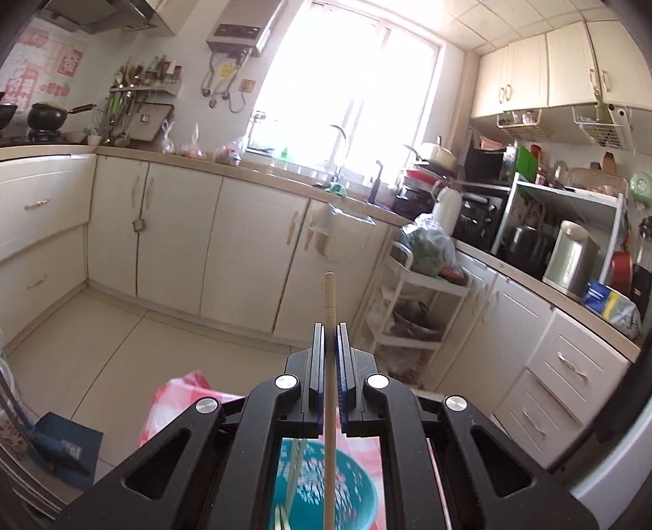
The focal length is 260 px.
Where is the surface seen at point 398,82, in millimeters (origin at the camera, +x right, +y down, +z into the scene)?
(504, -1273, 1401)

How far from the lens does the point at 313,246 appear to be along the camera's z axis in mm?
1061

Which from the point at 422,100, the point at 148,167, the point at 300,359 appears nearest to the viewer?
the point at 300,359

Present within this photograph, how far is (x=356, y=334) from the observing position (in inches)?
44.78

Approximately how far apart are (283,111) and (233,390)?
154.3cm

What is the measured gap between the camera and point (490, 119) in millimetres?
1204

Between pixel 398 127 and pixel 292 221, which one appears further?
pixel 398 127

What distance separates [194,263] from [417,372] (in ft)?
3.78

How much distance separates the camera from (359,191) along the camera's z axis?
1558 millimetres

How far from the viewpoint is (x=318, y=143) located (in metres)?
1.49

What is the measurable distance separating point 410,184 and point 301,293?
857 mm

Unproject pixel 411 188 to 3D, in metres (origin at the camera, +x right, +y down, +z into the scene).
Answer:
(0.499, -0.447, 1.389)

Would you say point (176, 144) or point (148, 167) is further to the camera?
point (176, 144)

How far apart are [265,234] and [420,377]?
38.59 inches

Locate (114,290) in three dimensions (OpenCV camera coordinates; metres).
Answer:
(-1.100, 0.129, 0.992)

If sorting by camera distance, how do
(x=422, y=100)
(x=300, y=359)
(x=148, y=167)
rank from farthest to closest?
(x=422, y=100), (x=148, y=167), (x=300, y=359)

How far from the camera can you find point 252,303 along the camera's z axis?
1.12 m

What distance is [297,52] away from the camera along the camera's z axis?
126.5 centimetres

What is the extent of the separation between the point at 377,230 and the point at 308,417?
1063 millimetres

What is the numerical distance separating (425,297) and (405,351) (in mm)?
284

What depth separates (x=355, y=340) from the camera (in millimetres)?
1107

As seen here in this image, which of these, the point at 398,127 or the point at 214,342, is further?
the point at 398,127

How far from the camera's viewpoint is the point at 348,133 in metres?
1.50
